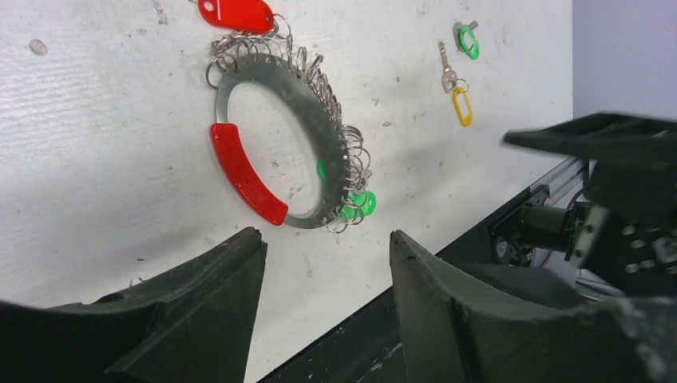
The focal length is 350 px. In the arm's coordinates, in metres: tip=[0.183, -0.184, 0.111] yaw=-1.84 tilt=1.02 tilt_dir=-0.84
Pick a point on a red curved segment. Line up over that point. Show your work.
Red curved segment: at (257, 195)
Going straight down, the gripper lands at: (226, 210)
Offset right in the image ≈ 0.020 m
Offset up in the image ≈ 0.010 m
Image right, in the arm's axes = (cos(yaw), sin(yaw)) = (cos(-1.84), sin(-1.84)) = (-0.266, -0.964)
Image up, in the arm's axes = (-sin(yaw), cos(yaw)) = (0.964, -0.266)
Move = offset right × image right + offset up × image up = 0.020 × (-0.266, -0.964) + 0.010 × (0.964, -0.266) = (0.004, -0.022) m
New position = tip + move = (0.183, -0.184) + (0.004, -0.022) = (0.187, -0.206) m
Length of the move = √(0.004² + (-0.022)²) = 0.022 m
Lined up before the move (within 0.02 m)? 0.022 ≥ 0.02, so no
